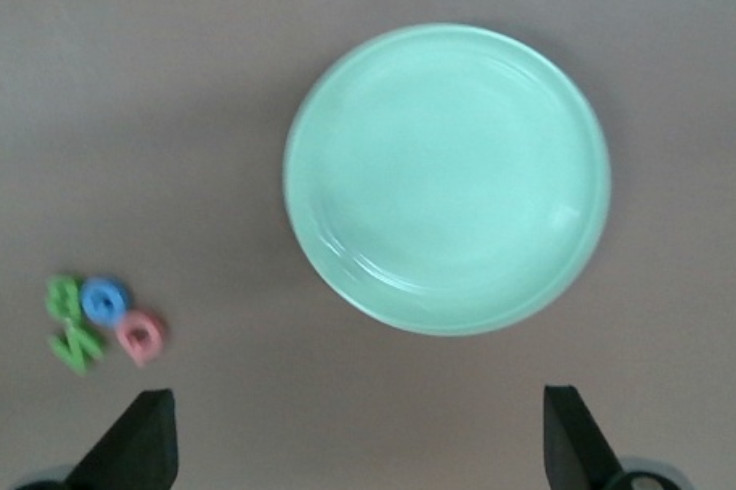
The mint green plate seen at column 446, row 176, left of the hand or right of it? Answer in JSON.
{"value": "right"}
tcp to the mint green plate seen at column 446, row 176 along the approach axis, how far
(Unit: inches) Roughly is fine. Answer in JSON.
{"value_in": 10}
